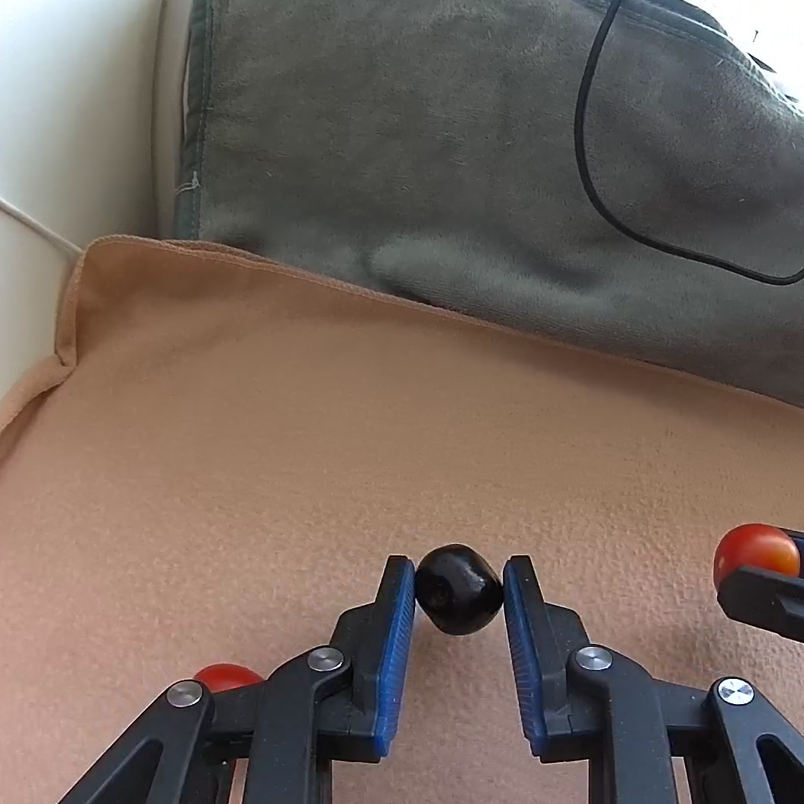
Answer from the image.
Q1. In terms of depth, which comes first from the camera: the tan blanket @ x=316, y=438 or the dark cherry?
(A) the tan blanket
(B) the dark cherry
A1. B

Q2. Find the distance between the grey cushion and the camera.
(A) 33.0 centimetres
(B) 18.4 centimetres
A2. B

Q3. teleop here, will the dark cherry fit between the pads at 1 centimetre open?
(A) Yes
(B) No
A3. B

